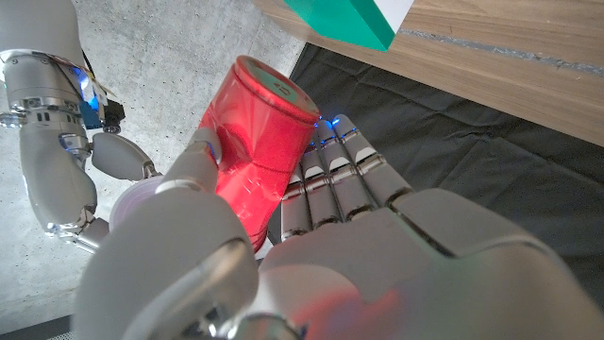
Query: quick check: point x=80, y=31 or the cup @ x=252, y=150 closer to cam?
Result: the cup @ x=252, y=150
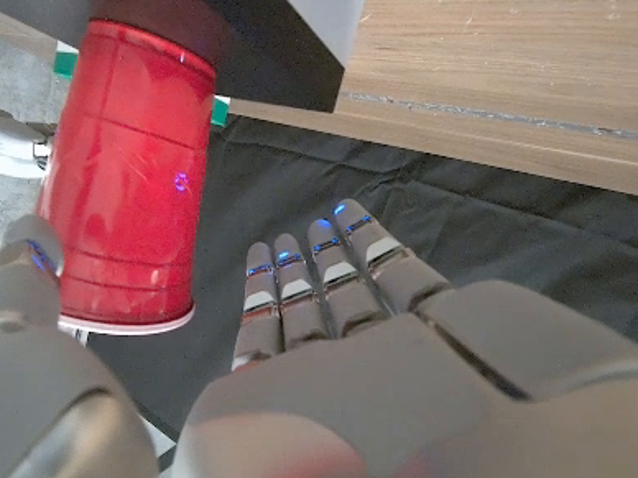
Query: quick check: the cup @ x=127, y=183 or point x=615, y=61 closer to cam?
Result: the cup @ x=127, y=183
